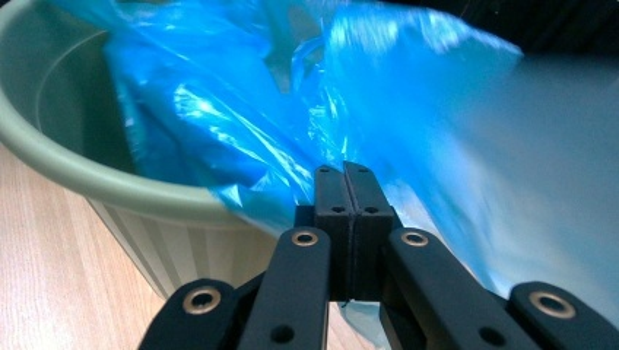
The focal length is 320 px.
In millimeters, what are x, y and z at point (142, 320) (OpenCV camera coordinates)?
(-132, 115, 249)

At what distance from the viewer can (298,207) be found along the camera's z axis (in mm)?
90

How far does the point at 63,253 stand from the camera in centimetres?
26.9

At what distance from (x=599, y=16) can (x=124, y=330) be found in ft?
7.006

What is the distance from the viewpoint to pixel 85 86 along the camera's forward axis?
0.198 meters

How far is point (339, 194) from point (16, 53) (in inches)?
6.80

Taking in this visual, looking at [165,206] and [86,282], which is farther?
[86,282]

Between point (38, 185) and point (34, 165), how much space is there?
10.42 inches

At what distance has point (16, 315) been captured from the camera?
23.4cm

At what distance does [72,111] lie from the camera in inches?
7.42

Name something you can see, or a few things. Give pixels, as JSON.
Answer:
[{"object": "bag", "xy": [241, 110]}]

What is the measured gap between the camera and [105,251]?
278mm

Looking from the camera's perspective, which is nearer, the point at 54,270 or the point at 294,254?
the point at 294,254

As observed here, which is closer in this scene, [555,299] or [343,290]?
[555,299]

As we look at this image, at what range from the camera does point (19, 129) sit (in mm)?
107

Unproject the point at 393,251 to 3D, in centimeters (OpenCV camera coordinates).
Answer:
(1.8, 1.7, 6.8)

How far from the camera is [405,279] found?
0.063 meters

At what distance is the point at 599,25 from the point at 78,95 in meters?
2.100
